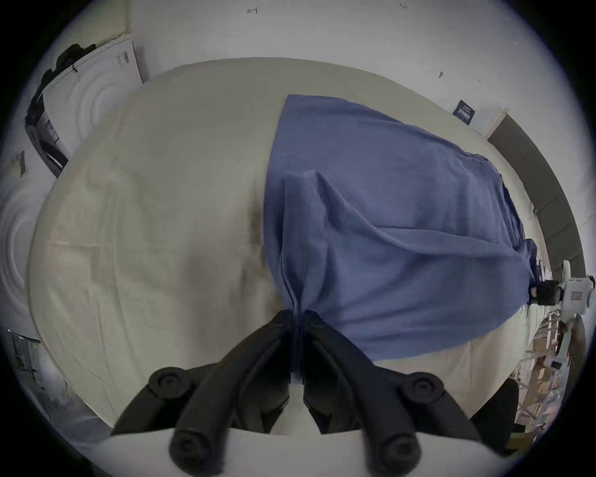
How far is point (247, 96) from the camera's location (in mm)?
245

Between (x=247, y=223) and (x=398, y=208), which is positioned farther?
(x=398, y=208)

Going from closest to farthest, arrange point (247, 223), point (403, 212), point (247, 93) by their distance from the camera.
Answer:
point (247, 223) → point (403, 212) → point (247, 93)

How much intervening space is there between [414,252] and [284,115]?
0.247m

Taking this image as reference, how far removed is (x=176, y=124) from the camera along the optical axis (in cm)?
20.1

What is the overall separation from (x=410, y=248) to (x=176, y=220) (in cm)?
24.6

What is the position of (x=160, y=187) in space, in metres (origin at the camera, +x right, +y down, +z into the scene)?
(-0.159, -0.060, 0.156)

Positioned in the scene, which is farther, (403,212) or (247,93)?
(247,93)

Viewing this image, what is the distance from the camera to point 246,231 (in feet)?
0.496

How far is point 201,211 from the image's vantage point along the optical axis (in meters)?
0.152

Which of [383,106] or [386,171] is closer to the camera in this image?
[386,171]

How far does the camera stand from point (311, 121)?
211 millimetres

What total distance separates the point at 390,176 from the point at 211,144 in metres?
0.230

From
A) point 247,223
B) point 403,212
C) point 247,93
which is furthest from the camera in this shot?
point 247,93

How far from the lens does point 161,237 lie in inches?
5.48

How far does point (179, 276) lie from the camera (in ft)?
0.436

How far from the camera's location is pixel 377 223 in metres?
0.179

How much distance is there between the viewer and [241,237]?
0.490 feet

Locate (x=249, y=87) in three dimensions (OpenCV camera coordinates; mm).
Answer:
(-104, -320, 270)

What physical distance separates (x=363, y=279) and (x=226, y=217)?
5.61 inches

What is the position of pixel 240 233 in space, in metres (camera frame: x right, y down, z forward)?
(-0.051, -0.005, 0.150)

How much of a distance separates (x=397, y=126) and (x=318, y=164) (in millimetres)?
180

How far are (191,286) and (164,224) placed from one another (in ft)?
0.228
